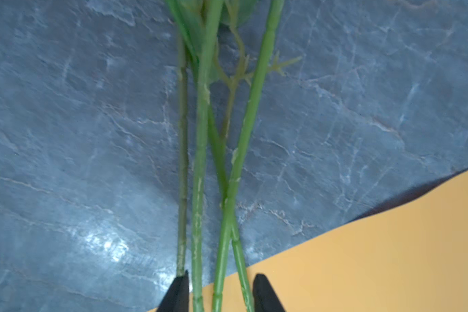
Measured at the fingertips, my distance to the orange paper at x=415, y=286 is 14.5 cm.
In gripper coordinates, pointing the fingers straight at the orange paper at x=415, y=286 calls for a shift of 13.1 cm to the right and 4.9 cm down.
